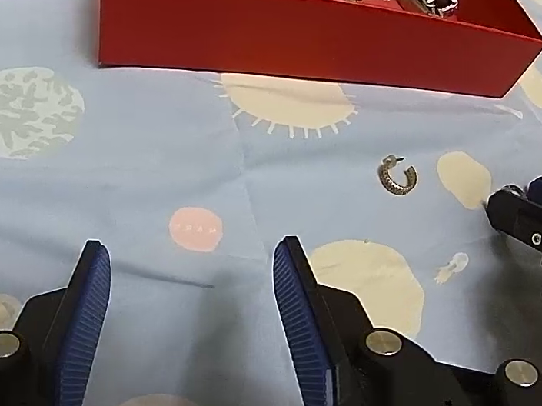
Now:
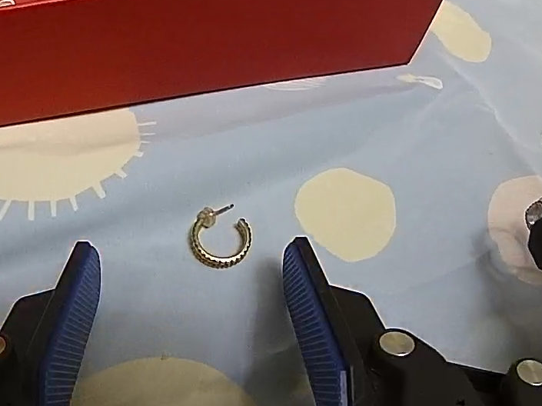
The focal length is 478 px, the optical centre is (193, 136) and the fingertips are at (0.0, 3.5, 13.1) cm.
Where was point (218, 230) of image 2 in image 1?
[396, 171]
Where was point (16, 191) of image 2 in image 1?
[277, 117]
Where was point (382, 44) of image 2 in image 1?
[488, 81]
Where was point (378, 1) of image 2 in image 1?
[491, 51]
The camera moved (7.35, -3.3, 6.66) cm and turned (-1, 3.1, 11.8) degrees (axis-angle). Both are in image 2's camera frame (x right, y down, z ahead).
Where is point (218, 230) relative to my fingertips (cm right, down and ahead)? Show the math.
In image 1: (396, 171)
Lens distortion: too large to triangulate
Depth ~ 13.8 cm
Right of the camera = (x - centre x) * depth / focal length = (218 - 193) * 13.8 / 478 = 0.7 cm
Down from the camera = (y - centre y) * depth / focal length = (230 - 136) * 13.8 / 478 = 2.7 cm
From the fingertips = (right, down, depth) - fingertips = (0.7, 2.7, 13.8) - (0.0, 3.5, 13.1) = (0.7, -0.8, 0.7) cm
Between the fingers? maybe
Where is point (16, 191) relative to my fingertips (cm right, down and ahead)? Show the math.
In image 1: (277, 117)
Lens distortion: small
Without the rotation = (277, 117) rotated by (1, -3.1, -11.8) degrees = (244, 95)
Disparity in x = 244 - 16 = 228 px
Pixels from centre = 244 - 193 = 51 px
Depth = (focal length * move right - pixels from centre * move ahead) / disparity = (478 * 7.35 - 51 * 6.66) / 228 = (3513.3 - 339.66) / 228 = 3173.64 / 228 = 13.9 cm
Right of the camera ~ -5.4 cm
Down from the camera ~ 1.7 cm
From the fingertips = (right, down, depth) - fingertips = (-5.4, 1.7, 13.9) - (0.0, 3.5, 13.1) = (-5.4, -1.8, 0.8) cm
Between the fingers? no
